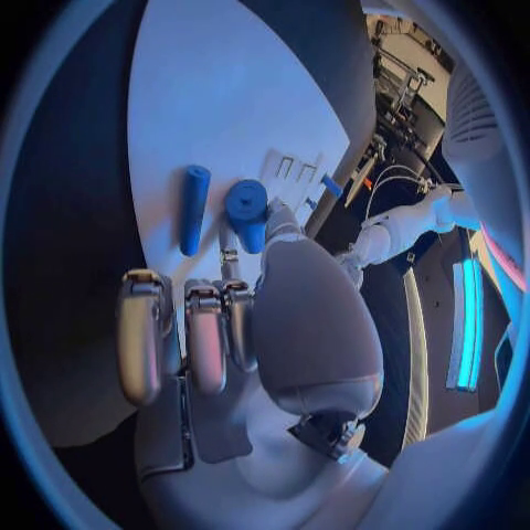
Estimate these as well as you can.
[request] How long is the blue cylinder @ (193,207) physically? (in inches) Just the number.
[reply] 2.0
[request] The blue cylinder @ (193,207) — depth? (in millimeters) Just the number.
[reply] 81
